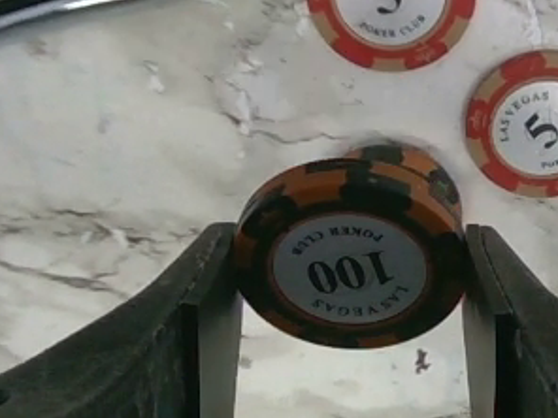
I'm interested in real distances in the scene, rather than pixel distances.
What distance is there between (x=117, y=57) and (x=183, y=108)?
0.020 meters

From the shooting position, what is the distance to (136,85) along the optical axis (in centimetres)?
21.2

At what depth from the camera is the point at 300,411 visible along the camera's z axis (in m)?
0.103

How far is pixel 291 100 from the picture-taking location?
0.207m

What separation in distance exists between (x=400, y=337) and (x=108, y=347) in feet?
0.222

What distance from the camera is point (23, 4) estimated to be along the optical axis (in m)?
0.196

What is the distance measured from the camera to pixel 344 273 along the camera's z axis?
137mm

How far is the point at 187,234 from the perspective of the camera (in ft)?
0.769

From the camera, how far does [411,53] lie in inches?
7.59

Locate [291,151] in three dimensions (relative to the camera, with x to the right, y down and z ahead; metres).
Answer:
(0.004, -0.015, 0.215)

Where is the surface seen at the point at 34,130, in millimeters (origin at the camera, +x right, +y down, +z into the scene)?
(-63, -21, 225)

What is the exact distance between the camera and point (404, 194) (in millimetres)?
125

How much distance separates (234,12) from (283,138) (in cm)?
3.5

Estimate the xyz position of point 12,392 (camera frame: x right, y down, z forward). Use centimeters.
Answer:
(-2.5, 1.7, 8.4)

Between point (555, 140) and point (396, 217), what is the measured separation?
8.9 cm

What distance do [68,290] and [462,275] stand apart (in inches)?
5.85

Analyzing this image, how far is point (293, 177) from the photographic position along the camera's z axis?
133 millimetres

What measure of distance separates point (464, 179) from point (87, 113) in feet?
0.327
